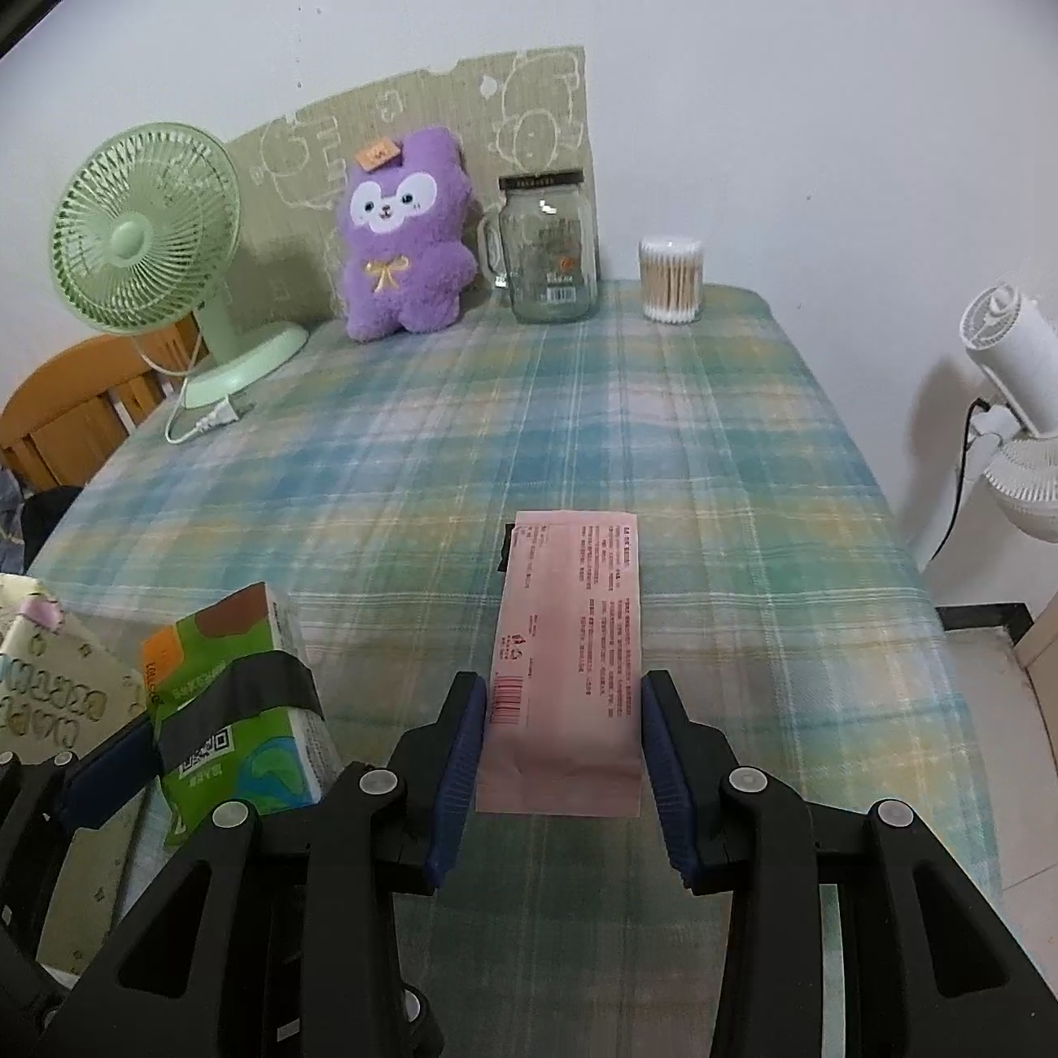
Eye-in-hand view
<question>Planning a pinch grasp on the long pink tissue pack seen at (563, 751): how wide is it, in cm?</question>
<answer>3.7 centimeters.</answer>
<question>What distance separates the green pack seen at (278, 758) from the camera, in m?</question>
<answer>0.097 meters.</answer>
